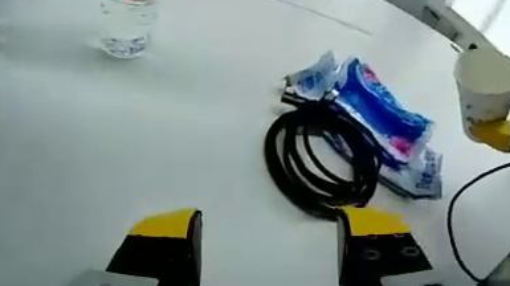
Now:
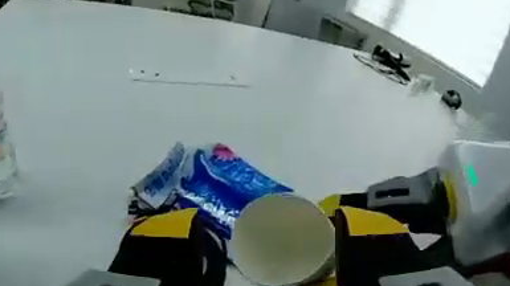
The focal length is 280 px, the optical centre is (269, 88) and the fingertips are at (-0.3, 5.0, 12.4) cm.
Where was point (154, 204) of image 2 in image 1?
[309, 98]
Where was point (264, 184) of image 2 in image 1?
[406, 110]
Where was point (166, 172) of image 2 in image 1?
[319, 74]
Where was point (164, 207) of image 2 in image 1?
[322, 103]
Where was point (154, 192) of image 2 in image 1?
[305, 89]
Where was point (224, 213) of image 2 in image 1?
[371, 127]
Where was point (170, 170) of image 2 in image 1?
[323, 72]
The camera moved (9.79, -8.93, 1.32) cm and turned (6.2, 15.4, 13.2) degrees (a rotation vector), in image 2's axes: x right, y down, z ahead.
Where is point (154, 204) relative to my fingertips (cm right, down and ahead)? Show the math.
Match in image 1: (309, 98)
Lens distortion: too large to triangulate
Depth by eye ≈ 28.4 cm
Right of the camera ≈ -13.3 cm
Down from the camera ≈ 13.4 cm
Offset = (right, down, depth) - fingertips = (-13.3, 13.4, 28.4) - (-0.3, 5.0, 12.4) = (-13.0, 8.4, 16.0) cm
Between the fingers? no
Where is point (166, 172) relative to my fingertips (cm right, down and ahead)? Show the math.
Match in image 1: (319, 74)
Lens distortion: too large to triangulate
Depth by eye ≈ 32.1 cm
Right of the camera ≈ -12.8 cm
Down from the camera ≈ 10.4 cm
Offset = (right, down, depth) - fingertips = (-12.8, 10.4, 32.1) - (-0.3, 5.0, 12.4) = (-12.5, 5.4, 19.7) cm
Between the fingers? no
